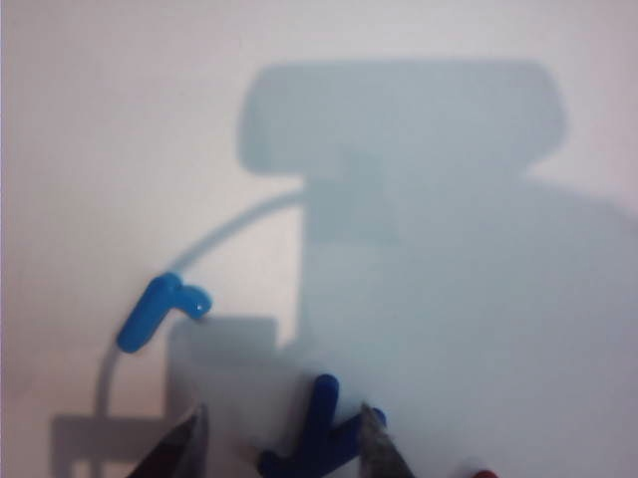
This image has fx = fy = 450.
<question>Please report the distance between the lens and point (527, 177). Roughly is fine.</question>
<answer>Maybe 12 centimeters.</answer>
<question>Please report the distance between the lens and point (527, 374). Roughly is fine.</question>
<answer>Maybe 12 centimeters.</answer>
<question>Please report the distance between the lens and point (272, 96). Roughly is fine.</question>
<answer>Maybe 12 centimeters.</answer>
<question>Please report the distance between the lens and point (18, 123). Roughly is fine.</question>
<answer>Maybe 12 centimeters.</answer>
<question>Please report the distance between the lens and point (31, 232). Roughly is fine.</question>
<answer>Maybe 13 centimeters.</answer>
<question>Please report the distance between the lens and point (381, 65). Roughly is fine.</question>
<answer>Maybe 12 centimeters.</answer>
